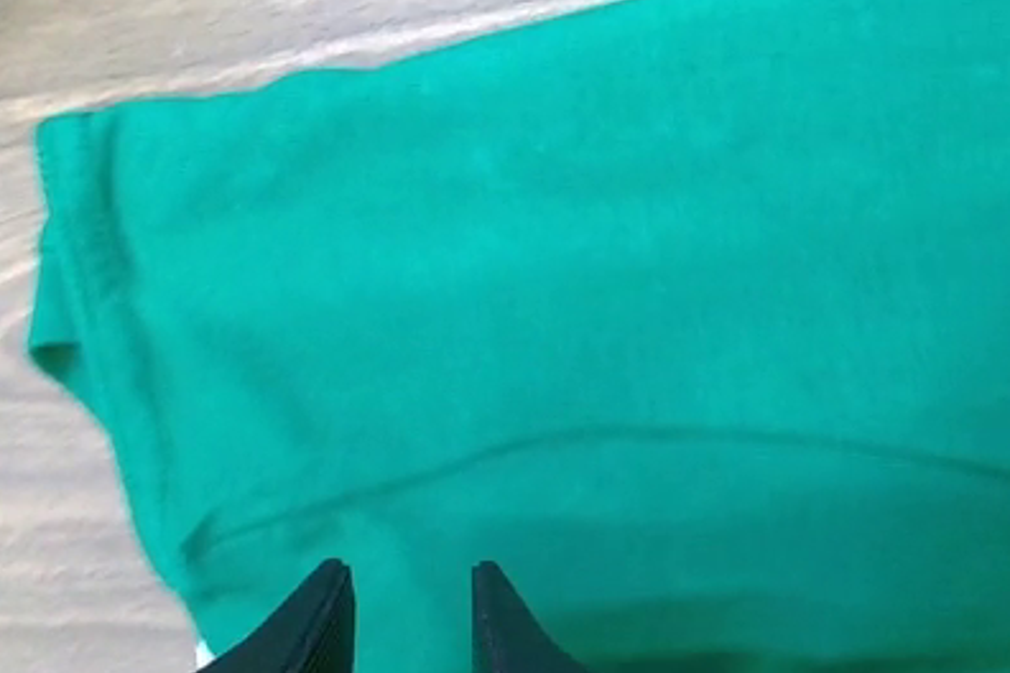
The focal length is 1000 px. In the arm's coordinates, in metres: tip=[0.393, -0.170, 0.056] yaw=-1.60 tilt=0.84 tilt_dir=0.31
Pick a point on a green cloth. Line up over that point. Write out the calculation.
Green cloth: at (789, 307)
Spot straight below the gripper: (409, 571)
Error right in the picture ≈ 0.052 m
Error up in the picture ≈ 0.040 m
Picture right, in the arm's axes = (cos(yaw), sin(yaw)) = (cos(-1.60), sin(-1.60)) = (-0.029, -1.000)
Picture up, in the arm's axes = (-sin(yaw), cos(yaw)) = (1.000, -0.029)
Move = error right × picture right + error up × picture up = 0.052 × (-0.029, -1.000) + 0.040 × (1.000, -0.029) = (0.038, -0.053) m
New position = tip + move = (0.393, -0.170) + (0.038, -0.053) = (0.431, -0.223) m
Length of the move = √(0.038² + (-0.053)²) = 0.065 m
Lined up before the move (within 0.02 m)? 0.065 ≥ 0.02, so no
